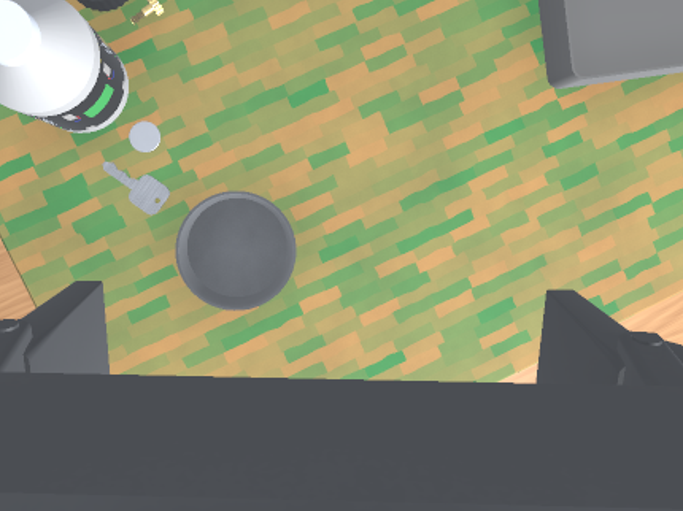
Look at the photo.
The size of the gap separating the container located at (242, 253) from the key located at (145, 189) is 0.9 inches.
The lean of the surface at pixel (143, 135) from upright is 90 degrees.
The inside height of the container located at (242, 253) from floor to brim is 1.3 inches.
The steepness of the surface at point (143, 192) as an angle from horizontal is 0 degrees.
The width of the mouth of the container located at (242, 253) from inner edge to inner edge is 3.1 inches.
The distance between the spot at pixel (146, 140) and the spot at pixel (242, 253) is 4.2 inches.
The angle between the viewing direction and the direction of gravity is 9 degrees.
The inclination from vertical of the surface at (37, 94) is 36 degrees.
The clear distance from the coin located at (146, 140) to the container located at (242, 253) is 2.1 inches.
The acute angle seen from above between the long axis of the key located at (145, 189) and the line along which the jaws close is 35 degrees.
